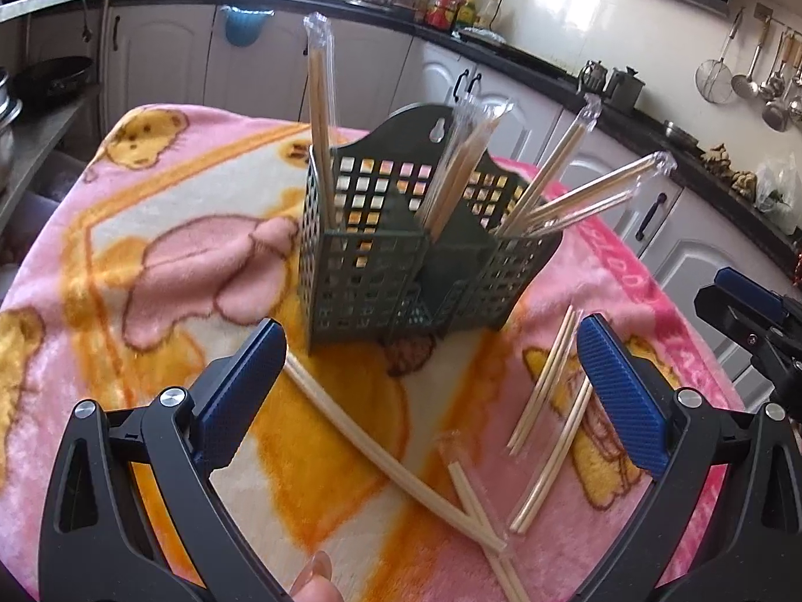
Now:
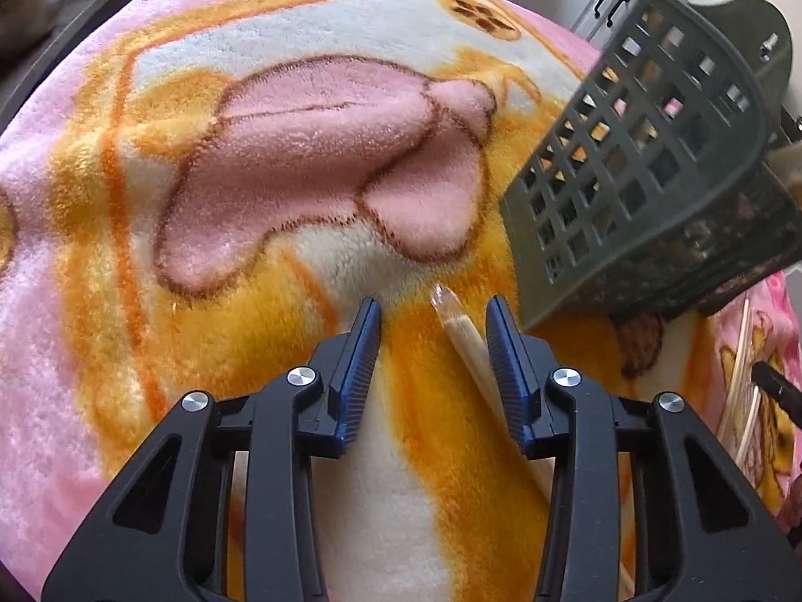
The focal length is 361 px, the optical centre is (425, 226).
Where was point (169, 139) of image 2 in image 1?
[121, 279]
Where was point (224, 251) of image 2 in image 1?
[155, 331]
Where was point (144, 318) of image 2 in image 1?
[121, 362]
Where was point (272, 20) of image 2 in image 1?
[165, 196]
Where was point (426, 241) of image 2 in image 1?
[247, 318]
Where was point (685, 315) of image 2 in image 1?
[463, 332]
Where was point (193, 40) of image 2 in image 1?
[121, 216]
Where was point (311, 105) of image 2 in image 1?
[189, 253]
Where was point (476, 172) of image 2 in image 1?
[282, 273]
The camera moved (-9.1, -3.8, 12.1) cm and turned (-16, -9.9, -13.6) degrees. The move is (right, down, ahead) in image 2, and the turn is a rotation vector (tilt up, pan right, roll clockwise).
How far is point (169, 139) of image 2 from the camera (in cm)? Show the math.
In image 1: (121, 279)
Lens distortion: too large to triangulate
Estimated depth ≈ 11.2 cm
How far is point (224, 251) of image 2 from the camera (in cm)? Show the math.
In image 1: (155, 331)
Lens distortion: too large to triangulate
Estimated depth ≈ 10.8 cm
